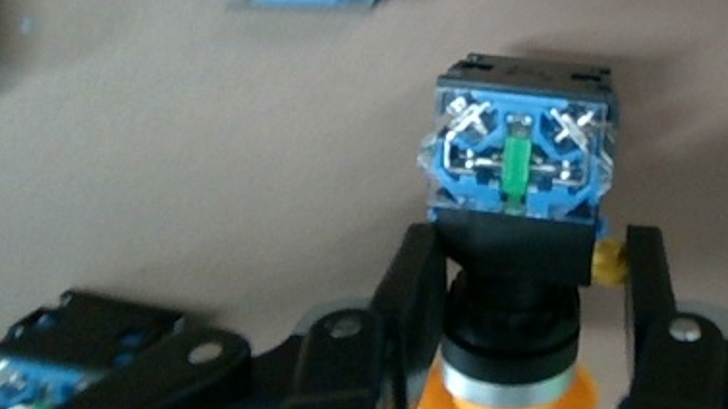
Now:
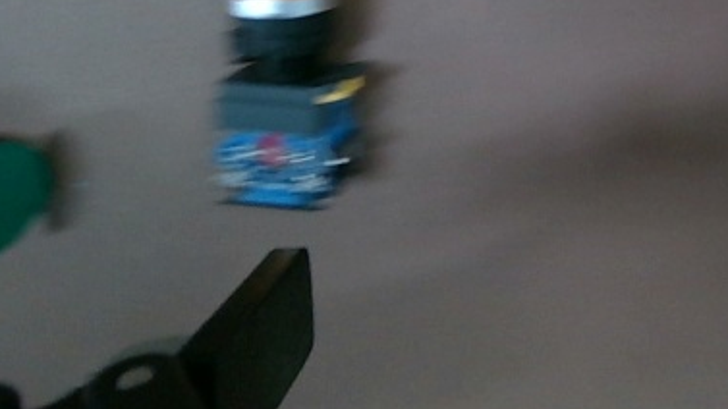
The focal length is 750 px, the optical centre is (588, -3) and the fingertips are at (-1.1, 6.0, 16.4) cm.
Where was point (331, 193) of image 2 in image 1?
out of view
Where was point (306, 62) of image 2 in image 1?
out of view
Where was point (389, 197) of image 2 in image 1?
[452, 10]
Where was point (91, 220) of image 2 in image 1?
[42, 77]
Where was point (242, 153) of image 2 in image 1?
out of view
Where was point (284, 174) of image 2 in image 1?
out of view
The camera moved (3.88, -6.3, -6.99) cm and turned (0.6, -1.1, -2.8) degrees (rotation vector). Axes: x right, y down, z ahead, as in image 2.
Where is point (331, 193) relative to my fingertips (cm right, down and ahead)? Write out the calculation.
Match in image 1: out of view, so can't triangulate
Depth by eye ~ 23.1 cm
Right of the camera = (x - centre x) * depth / focal length = (331 - 588) * 23.1 / 750 = -7.9 cm
Down from the camera = (y - centre y) * depth / focal length = (193 - (-3)) * 23.1 / 750 = 6.0 cm
From the fingertips = (right, down, depth) - fingertips = (-7.9, 6.0, 23.1) - (-1.1, 6.0, 16.4) = (-6.8, 0.0, 6.7) cm
Would closing now pinch that exact spot? no
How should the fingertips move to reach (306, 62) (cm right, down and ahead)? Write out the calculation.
Match in image 1: out of view, so can't triangulate
Depth by eye ~ 22.5 cm
Right of the camera = (x - centre x) * depth / focal length = (306 - 588) * 22.5 / 750 = -8.5 cm
Down from the camera = (y - centre y) * depth / focal length = (62 - (-3)) * 22.5 / 750 = 1.9 cm
From the fingertips = (right, down, depth) - fingertips = (-8.5, 1.9, 22.5) - (-1.1, 6.0, 16.4) = (-7.4, -4.1, 6.1) cm
Would closing now pinch that exact spot? no
